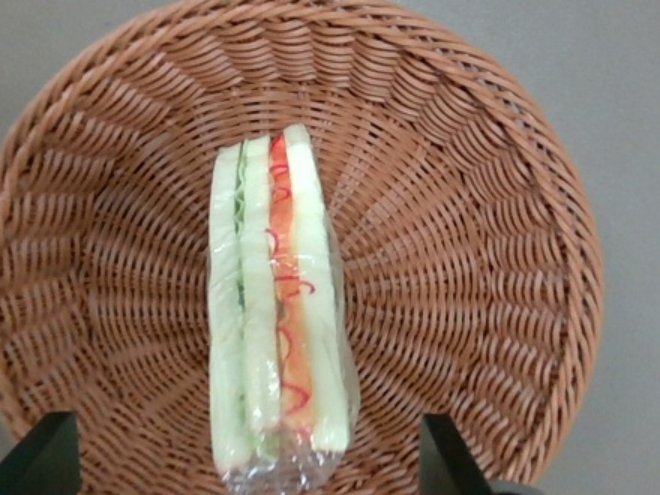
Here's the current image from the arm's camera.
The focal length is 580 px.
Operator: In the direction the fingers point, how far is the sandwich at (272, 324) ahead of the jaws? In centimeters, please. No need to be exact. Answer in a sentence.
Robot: The approach-axis offset between the TCP and the sandwich at (272, 324) is 6 centimeters.
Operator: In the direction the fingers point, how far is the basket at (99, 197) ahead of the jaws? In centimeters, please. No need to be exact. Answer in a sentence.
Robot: The approach-axis offset between the TCP and the basket at (99, 197) is 15 centimeters.
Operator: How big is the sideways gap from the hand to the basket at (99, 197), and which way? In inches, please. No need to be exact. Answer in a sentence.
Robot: Laterally, the basket at (99, 197) lies away from the gripper tips by 4 inches left.
